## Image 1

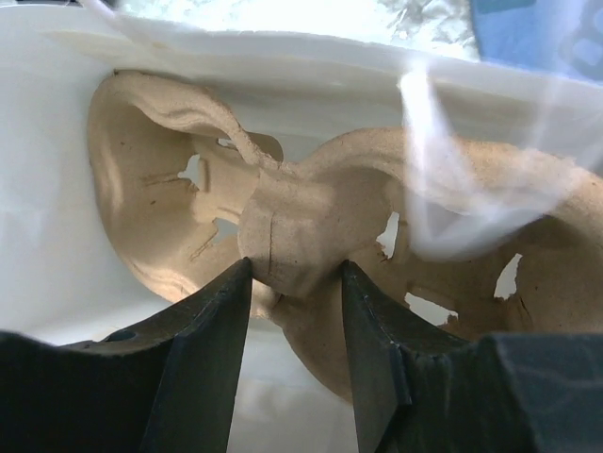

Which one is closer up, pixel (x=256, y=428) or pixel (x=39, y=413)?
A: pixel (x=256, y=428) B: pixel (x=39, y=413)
B
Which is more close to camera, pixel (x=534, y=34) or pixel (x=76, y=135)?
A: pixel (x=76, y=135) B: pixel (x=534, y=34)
A
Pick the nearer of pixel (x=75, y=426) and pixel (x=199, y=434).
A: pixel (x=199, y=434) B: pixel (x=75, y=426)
B
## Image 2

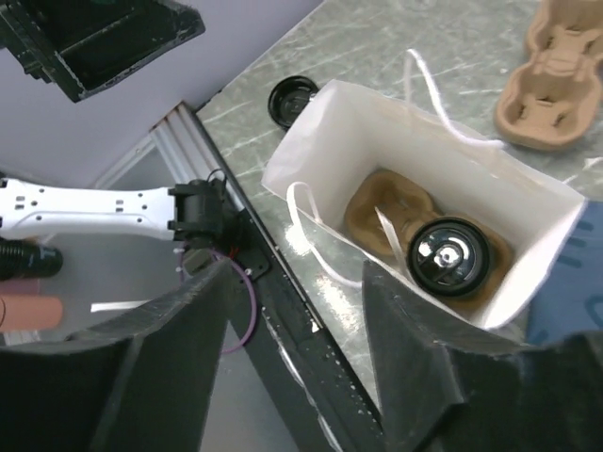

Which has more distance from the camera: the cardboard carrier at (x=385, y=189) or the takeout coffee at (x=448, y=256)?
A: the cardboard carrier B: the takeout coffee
A
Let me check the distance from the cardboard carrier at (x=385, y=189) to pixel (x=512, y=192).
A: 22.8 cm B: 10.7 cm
A
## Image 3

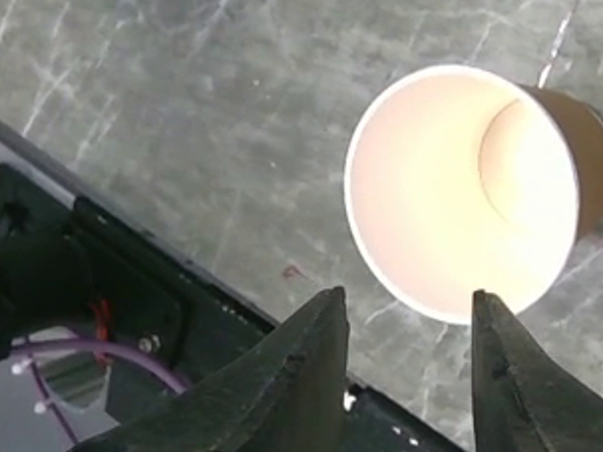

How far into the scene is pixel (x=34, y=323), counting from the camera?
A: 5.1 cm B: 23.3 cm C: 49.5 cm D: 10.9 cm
C
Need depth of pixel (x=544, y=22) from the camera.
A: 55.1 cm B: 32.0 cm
B
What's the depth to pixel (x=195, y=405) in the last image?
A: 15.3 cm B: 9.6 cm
B
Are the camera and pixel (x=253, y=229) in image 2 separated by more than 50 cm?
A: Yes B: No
A
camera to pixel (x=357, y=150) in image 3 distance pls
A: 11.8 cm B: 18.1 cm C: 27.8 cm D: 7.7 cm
C
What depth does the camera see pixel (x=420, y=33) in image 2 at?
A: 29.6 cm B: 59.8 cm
B
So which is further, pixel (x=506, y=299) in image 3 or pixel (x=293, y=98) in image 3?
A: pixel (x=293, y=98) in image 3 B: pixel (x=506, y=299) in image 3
A
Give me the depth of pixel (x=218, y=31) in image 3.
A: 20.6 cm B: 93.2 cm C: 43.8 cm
C
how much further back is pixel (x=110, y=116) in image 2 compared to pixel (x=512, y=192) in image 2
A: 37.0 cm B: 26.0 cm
A
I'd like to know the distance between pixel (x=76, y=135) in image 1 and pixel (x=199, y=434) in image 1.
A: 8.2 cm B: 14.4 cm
B
